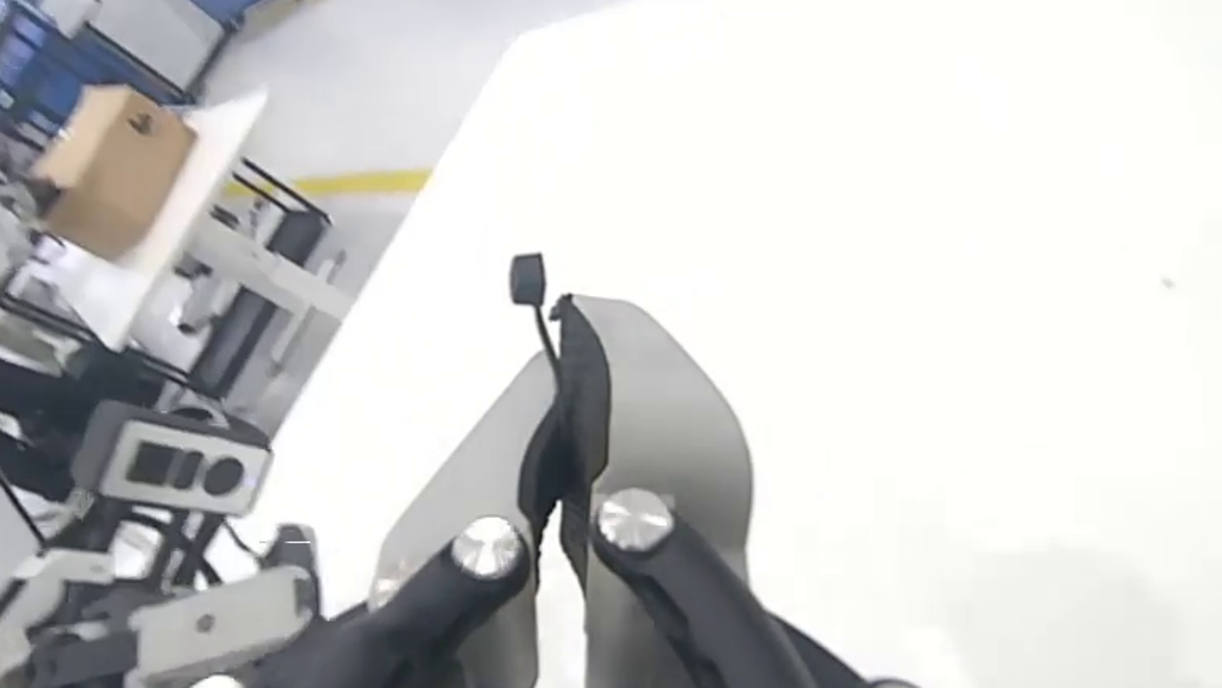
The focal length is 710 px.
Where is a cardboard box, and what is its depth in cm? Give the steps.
Pixel: (115, 161)
Edges: (68, 240), (148, 100)
Size in pixels = √((148 − 68)² + (240 − 100)²) = 161 px
Actual size ≈ 34.4 cm
Depth = focal length × actual size ÷ size in pixels = 710 × 34.4 ÷ 161 = 151.7 cm
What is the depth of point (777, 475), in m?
0.307
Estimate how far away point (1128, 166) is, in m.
0.269
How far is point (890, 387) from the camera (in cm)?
29.1
